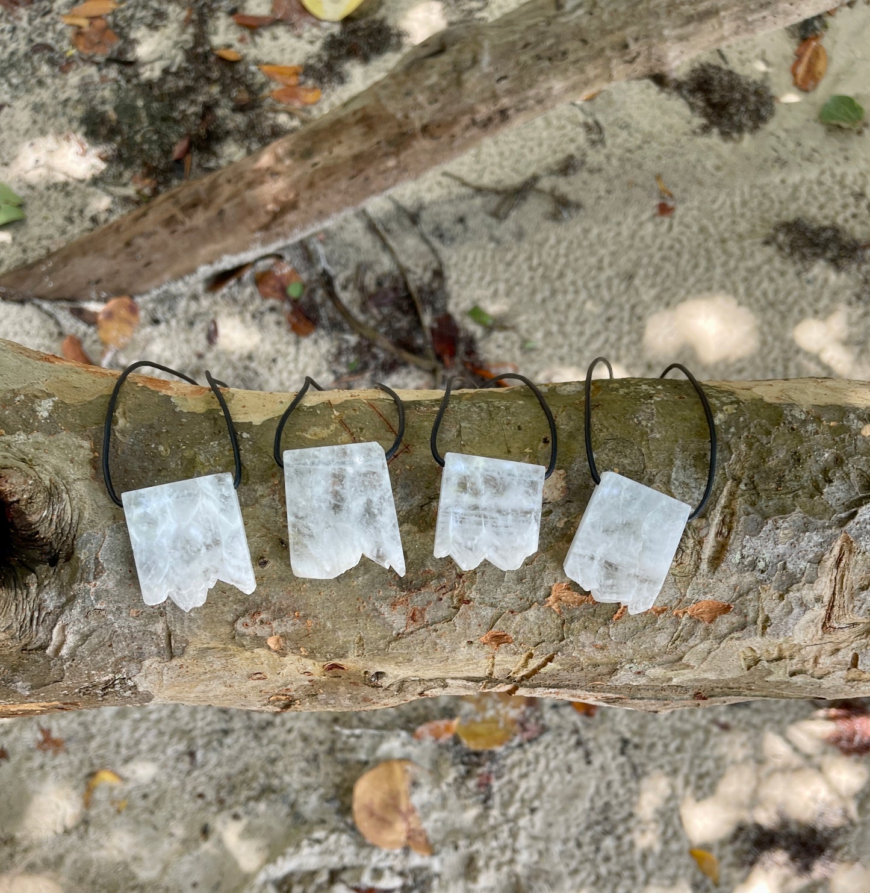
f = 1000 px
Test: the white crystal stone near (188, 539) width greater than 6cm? No
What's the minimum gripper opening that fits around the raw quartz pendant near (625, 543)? 3.3cm wide.
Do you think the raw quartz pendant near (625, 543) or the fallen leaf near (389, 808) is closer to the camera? The raw quartz pendant, it seems.
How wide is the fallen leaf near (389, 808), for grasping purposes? The fallen leaf near (389, 808): about 2.9cm.
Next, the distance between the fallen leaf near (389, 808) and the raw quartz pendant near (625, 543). About 22.9cm, straight-line.
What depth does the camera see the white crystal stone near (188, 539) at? Somewhere near 33.5cm.
